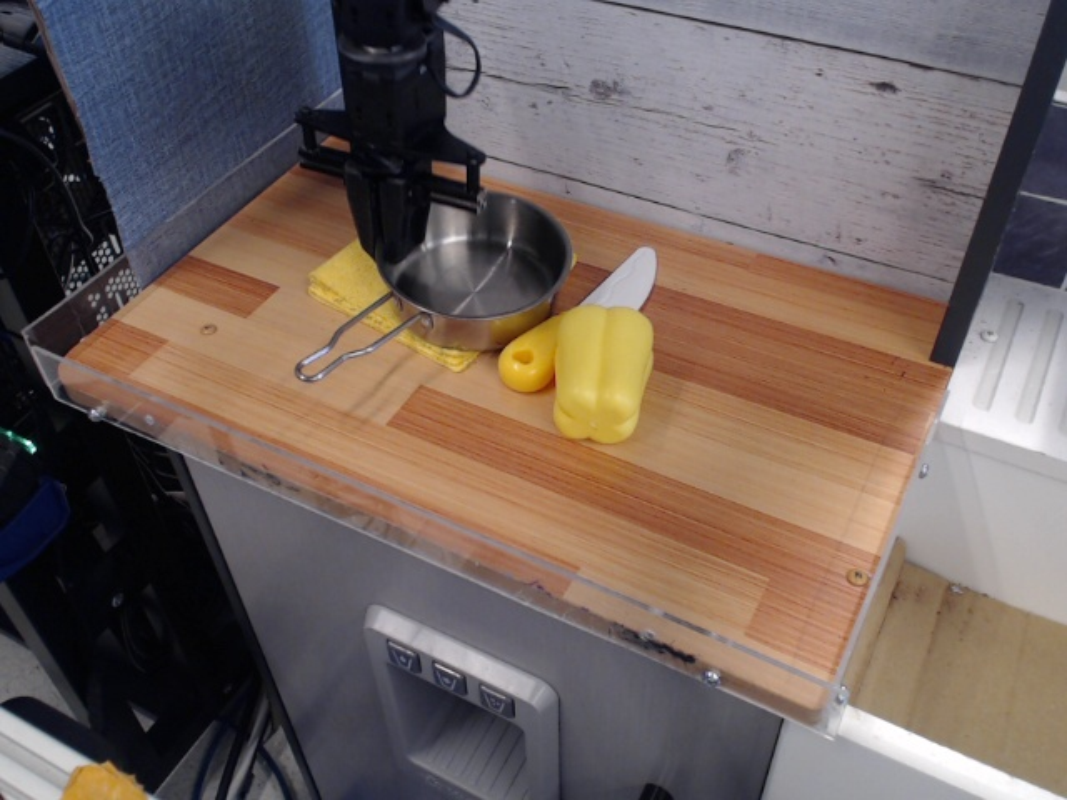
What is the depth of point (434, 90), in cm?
48.7
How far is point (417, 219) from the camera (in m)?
0.519
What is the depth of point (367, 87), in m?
0.458
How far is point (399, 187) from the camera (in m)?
0.482
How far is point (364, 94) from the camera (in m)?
0.461
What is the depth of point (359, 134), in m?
0.476
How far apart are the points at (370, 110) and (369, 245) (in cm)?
7.4
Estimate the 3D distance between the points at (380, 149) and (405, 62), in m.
0.045
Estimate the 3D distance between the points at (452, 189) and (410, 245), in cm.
5.0
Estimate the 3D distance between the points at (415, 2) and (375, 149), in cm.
6.9
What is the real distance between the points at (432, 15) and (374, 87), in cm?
4.1
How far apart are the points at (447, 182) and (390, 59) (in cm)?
6.7
